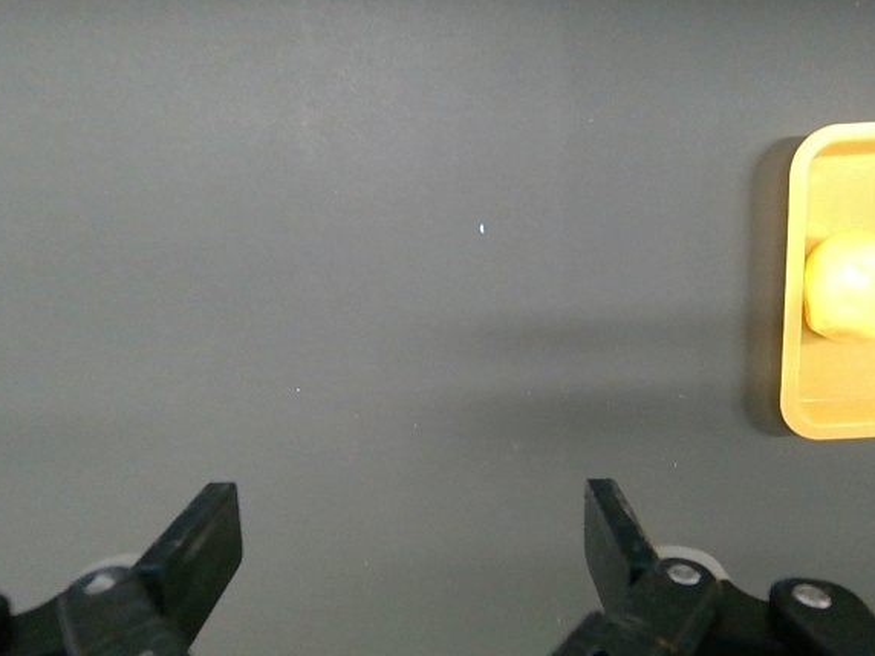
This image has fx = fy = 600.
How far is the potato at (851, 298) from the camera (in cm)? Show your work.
Real size ≈ 8.8 cm
Opposite edges: (851, 230), (851, 340)
Size in pixels = 340 - 230 = 110 px
Depth = focal length * real size / size in pixels = 600 * 8.8 / 110 = 48.0 cm
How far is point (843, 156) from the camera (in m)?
0.487
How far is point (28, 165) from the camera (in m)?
0.497
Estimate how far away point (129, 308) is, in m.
0.519
